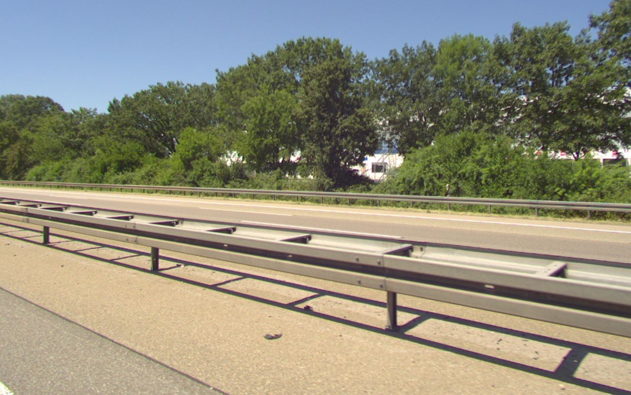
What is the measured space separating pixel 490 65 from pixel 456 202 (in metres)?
16.6

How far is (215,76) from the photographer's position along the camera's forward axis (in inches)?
2130

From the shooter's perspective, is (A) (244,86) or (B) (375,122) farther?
(A) (244,86)

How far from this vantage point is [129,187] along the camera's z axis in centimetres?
4867

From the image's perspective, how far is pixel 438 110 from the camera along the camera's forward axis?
40.6m

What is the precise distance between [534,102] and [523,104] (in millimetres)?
4194

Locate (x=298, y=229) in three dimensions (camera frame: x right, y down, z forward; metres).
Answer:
(-0.47, 0.88, 13.63)

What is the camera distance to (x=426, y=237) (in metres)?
12.2

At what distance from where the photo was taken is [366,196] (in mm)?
26005

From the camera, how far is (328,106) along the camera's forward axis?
30.4 metres

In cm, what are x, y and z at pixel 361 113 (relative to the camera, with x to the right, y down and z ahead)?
(294, -517, 3024)

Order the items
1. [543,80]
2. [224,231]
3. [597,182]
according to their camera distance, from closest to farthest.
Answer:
[224,231] < [597,182] < [543,80]

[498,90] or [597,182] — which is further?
[498,90]

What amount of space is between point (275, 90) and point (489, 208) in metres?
29.5

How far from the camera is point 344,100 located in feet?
99.0

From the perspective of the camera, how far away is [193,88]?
68.4 m

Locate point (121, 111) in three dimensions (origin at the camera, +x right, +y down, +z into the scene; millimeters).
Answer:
(-25980, -11149, 62945)

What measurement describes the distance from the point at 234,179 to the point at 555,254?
30.0 meters

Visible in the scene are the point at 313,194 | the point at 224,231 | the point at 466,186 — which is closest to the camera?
the point at 224,231

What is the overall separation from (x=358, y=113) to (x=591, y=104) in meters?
19.8

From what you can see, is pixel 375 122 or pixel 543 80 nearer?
pixel 375 122

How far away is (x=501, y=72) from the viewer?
34750mm

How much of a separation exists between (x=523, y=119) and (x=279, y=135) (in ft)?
65.0
